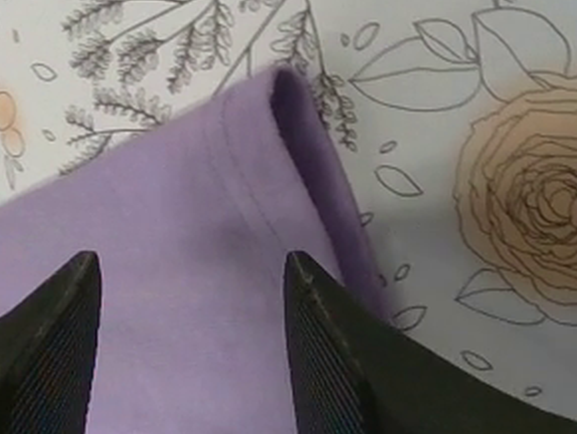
<question>Guess how far the point at column 369, row 184 is from the lens. Round it.</question>
<answer>Roughly 16 cm</answer>
<question>Measure the straight-line distance from the point at column 14, row 383 to the point at column 363, row 78. Round it.</question>
<answer>Roughly 9 cm</answer>
<question>What distance separates the point at column 478, row 12 from the camera? Round it.</question>
<answer>Roughly 14 cm</answer>
<question>Between the point at column 14, row 383 and the point at column 146, row 293, how much farther out is the latter? Round it.</question>
<answer>Roughly 12 cm</answer>
<question>For this image, is the point at column 42, row 44 less than 10 cm away from the camera?</question>
<answer>No</answer>
<question>I'm trying to figure out if the point at column 265, row 383 or the point at column 363, row 78 is closer to the camera. Which?</question>
<answer>The point at column 363, row 78</answer>
